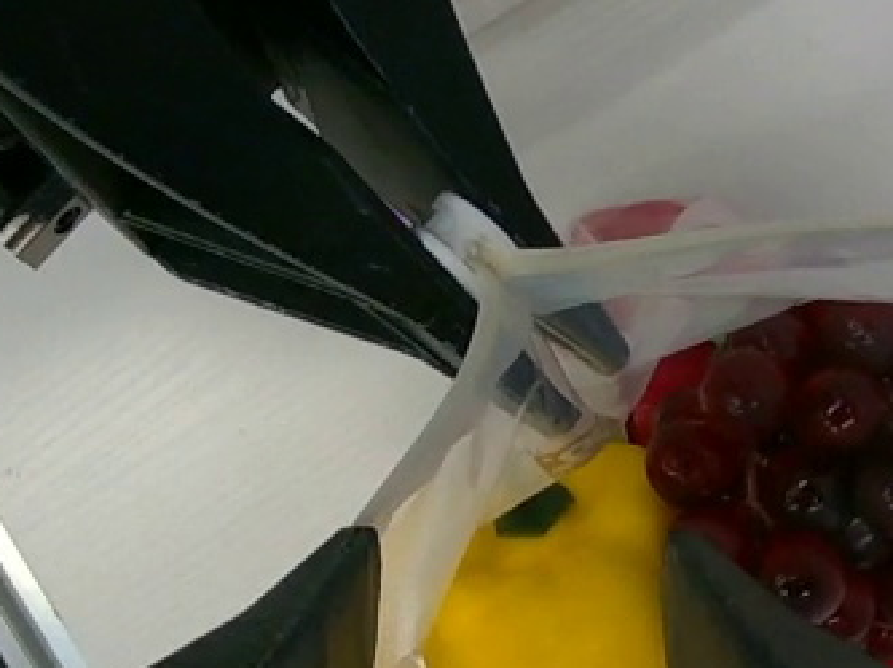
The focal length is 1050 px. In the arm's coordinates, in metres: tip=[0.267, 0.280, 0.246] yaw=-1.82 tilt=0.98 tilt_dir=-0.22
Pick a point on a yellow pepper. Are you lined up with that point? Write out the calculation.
Yellow pepper: pixel (545, 650)
Spot straight below the gripper: (538, 542)
Error right in the image ≈ 0.001 m
Error up in the image ≈ -0.025 m
Image right, in the arm's axes = (cos(yaw), sin(yaw)) = (cos(-1.82), sin(-1.82)) = (-0.247, -0.969)
Image up, in the arm's axes = (-sin(yaw), cos(yaw)) = (0.969, -0.247)
Move = error right * image right + error up * image up = 0.001 * (-0.247, -0.969) + (-0.025) * (0.969, -0.247) = (-0.024, 0.005) m
Goal = tip + move = (0.267, 0.280) + (-0.024, 0.005) = (0.243, 0.285) m
Distance to move = sqrt((-0.024)^2 + 0.005^2) = 0.025 m
Lined up (within 0.02 m)? 0.025 >= 0.02, so no
